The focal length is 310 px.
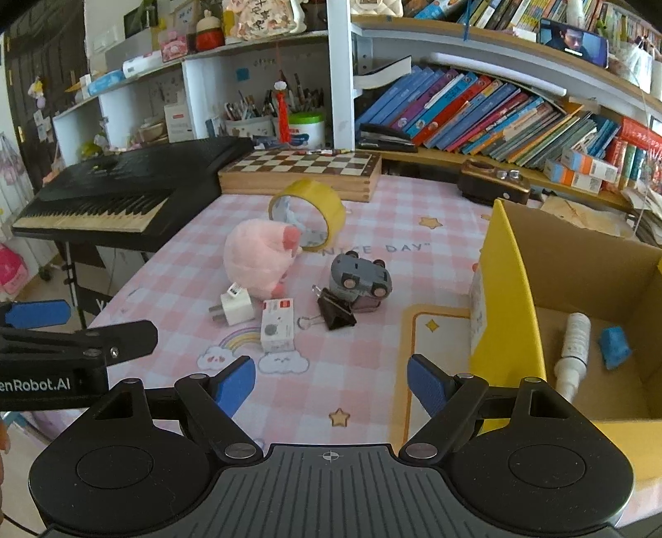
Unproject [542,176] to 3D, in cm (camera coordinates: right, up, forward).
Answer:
(46.7, 24.5, 54.2)

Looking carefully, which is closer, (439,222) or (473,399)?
(473,399)

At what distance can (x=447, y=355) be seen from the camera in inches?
10.48

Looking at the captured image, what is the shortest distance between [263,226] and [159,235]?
10.29 inches

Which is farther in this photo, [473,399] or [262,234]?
[262,234]

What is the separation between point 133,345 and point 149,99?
1.196 metres

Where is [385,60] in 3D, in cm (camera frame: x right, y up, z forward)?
(13.8, 59.4, 64.6)

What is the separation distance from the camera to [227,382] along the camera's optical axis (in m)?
0.098

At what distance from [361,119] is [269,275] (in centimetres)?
49.5

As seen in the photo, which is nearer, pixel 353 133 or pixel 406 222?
pixel 406 222

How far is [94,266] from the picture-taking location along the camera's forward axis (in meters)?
1.582

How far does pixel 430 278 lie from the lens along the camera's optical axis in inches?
13.74

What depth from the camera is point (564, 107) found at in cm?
45.5

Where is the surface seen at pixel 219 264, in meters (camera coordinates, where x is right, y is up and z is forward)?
(-0.148, 0.029, 0.383)

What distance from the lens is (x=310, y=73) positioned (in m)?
0.717

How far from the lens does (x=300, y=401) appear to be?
0.238 meters

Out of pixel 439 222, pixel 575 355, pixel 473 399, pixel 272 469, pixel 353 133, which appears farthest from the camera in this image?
pixel 353 133

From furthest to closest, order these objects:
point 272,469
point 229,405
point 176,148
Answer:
point 176,148 > point 229,405 > point 272,469

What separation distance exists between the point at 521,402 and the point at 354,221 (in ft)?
1.323

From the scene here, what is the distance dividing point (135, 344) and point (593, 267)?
0.395 m

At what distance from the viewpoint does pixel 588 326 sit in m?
0.232

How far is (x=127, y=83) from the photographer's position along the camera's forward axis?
709mm

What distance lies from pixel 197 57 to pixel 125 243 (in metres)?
0.520
